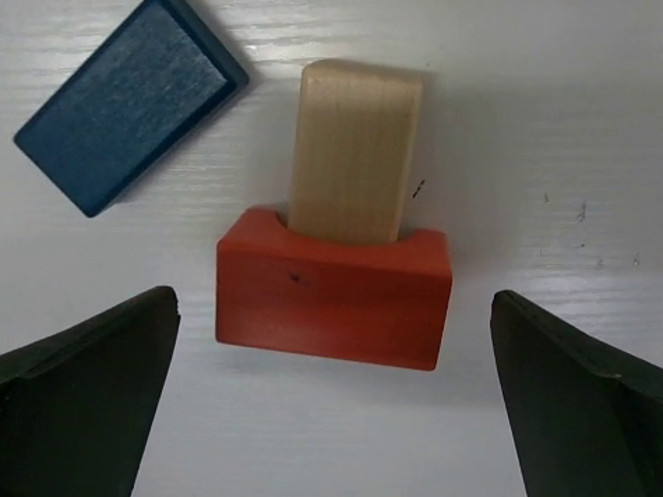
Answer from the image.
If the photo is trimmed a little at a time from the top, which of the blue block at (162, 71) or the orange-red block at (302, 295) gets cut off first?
the blue block

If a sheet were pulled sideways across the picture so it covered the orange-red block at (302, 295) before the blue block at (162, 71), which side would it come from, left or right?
right

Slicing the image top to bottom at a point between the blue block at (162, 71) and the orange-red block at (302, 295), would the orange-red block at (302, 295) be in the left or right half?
right

